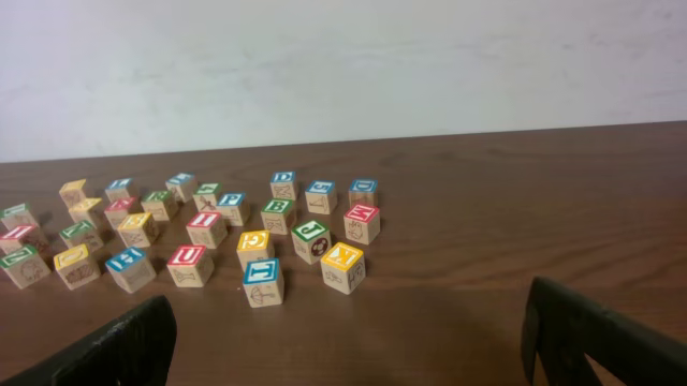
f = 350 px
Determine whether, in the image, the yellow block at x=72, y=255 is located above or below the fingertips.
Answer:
Above.
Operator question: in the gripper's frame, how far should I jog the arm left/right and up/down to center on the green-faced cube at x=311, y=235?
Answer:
Left by 30 mm, then down by 116 mm.
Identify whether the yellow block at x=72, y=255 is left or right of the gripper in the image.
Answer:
Left.
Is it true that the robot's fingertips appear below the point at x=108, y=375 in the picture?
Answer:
No.
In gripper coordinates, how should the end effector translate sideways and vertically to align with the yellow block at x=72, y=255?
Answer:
Left by 284 mm, then down by 142 mm.
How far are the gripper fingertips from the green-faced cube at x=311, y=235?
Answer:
259 mm.
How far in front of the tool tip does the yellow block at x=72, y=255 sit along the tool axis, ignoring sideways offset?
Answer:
229 mm.
